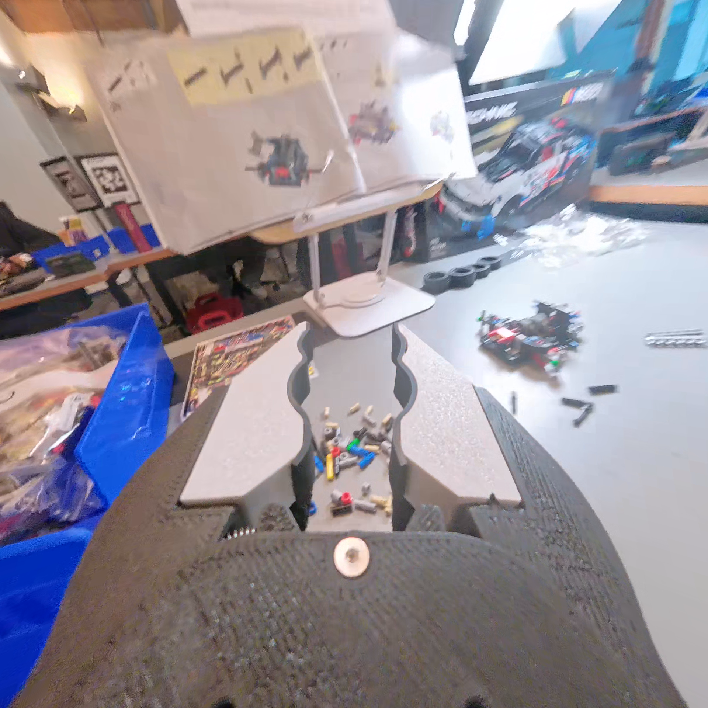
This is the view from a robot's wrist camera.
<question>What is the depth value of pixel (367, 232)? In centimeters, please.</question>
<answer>247.3 cm</answer>
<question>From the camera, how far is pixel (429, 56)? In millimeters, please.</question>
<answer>447 mm</answer>
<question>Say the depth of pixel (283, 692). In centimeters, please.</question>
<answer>3.7 cm</answer>
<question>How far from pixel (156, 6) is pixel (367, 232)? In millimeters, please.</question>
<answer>4927 mm</answer>
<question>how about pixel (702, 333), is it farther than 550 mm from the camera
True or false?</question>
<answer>false</answer>
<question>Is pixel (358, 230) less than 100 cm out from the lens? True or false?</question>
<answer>false</answer>
